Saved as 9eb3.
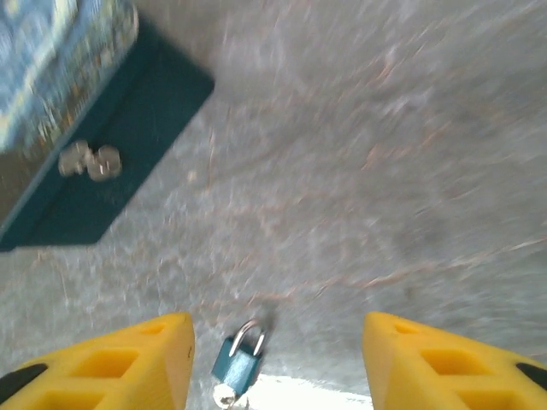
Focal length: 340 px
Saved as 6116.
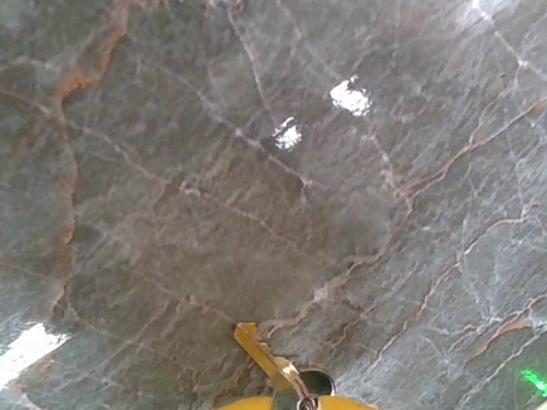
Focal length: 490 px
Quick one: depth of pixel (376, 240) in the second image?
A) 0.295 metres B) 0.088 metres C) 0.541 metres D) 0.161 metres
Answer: B) 0.088 metres
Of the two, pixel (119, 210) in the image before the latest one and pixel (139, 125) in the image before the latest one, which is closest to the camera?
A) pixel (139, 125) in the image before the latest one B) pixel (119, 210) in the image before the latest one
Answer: A) pixel (139, 125) in the image before the latest one
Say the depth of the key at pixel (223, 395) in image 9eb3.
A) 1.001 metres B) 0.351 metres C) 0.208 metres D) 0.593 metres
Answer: C) 0.208 metres
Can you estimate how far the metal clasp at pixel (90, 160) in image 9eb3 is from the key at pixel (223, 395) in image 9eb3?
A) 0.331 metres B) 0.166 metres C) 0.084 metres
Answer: B) 0.166 metres
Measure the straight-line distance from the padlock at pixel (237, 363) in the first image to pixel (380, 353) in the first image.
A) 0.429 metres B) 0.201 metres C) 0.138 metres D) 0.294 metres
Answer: C) 0.138 metres
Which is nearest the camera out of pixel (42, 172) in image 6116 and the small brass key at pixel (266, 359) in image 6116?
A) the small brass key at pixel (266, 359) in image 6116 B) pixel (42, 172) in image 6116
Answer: B) pixel (42, 172) in image 6116
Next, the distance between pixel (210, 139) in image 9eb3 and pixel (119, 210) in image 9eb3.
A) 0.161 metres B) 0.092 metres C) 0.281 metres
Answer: B) 0.092 metres
